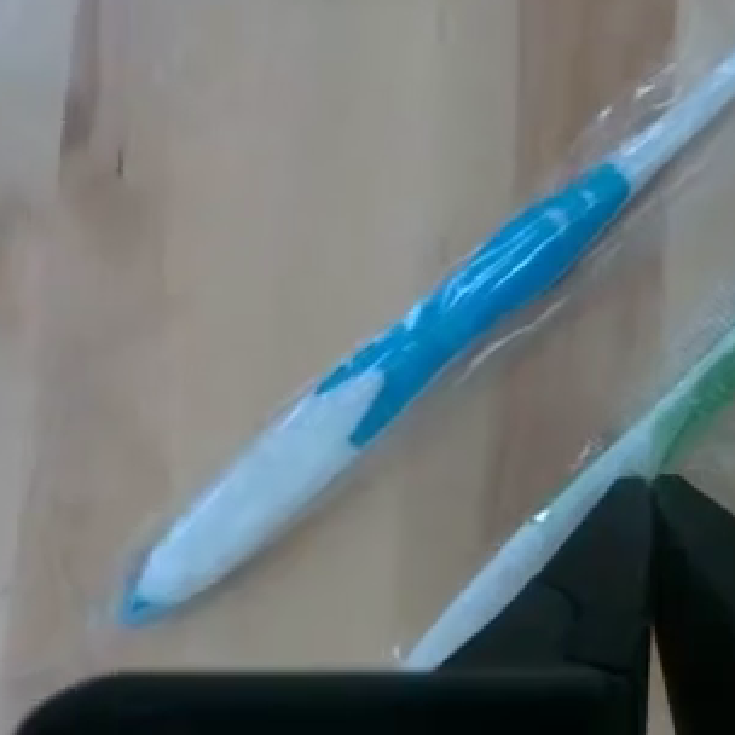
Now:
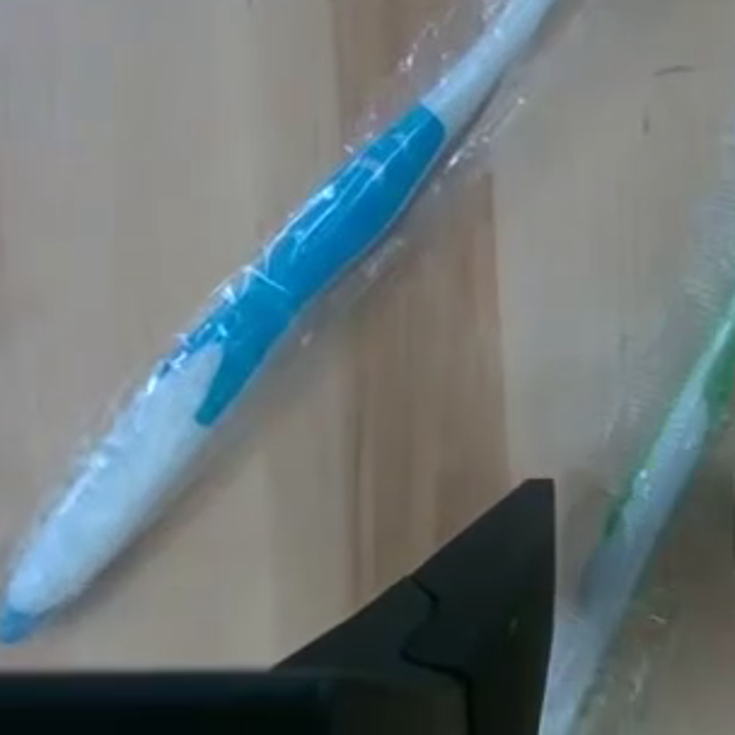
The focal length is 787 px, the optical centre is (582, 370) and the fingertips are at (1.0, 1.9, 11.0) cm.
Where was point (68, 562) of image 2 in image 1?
[205, 558]
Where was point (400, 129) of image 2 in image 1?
[586, 187]
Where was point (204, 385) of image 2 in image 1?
[360, 410]
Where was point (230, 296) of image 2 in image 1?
[400, 327]
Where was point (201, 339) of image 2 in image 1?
[366, 361]
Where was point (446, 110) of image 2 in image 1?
[632, 173]
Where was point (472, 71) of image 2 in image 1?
[660, 138]
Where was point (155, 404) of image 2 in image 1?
[308, 423]
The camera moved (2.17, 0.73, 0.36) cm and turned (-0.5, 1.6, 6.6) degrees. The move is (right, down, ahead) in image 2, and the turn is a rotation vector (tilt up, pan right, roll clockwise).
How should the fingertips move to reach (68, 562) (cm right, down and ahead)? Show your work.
Same point in image 1: (205, 558)
Lens distortion: small
Without the rotation = (205, 558) rotated by (0.5, -1.6, -6.6) degrees = (203, 597)
Parallax in x = 203 − 68 = 135 px
Pixels from centre = 203 − 582 = -379 px
Depth = (focal length × move right − pixels from centre × move ahead) ÷ parallax = (787 × 2.17 − (-379) × 0.36) ÷ 135 = (1707.79 − (-136.44)) ÷ 135 = 1844.23 ÷ 135 = 13.7 cm
Right of the camera ≈ -9.1 cm
Down from the camera ≈ 3.4 cm
From the fingertips = (right, down, depth) − fingertips = (-9.1, 3.4, 13.7) − (1.0, 1.9, 11.0) = (-10.1, 1.5, 2.7) cm
Would the fingertips close on that exact spot? no
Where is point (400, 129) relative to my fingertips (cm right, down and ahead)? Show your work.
Same point in image 1: (586, 187)
Lens distortion: small
Without the rotation = (586, 187) rotated by (0.5, -1.6, -6.6) degrees = (543, 182)
Parallax in x = 543 − 400 = 143 px
Pixels from centre = 543 − 582 = -39 px
Depth = (focal length × move right − pixels from centre × move ahead) ÷ parallax = (787 × 2.17 − (-39) × 0.36) ÷ 143 = (1707.79 − (-14.04)) ÷ 143 = 1721.83 ÷ 143 = 12.0 cm
Right of the camera = (x − centre x) × depth ÷ focal length = (400 − 582) × 12.0 ÷ 787 = -2.8 cm
Down from the camera = (y − centre y) × depth ÷ focal length = (129 − 370) × 12.0 ÷ 787 = -3.7 cm
From the fingertips = (right, down, depth) − fingertips = (-2.8, -3.7, 12.0) − (1.0, 1.9, 11.0) = (-3.8, -5.6, 1.0) cm
Would the fingertips close on that exact spot? no
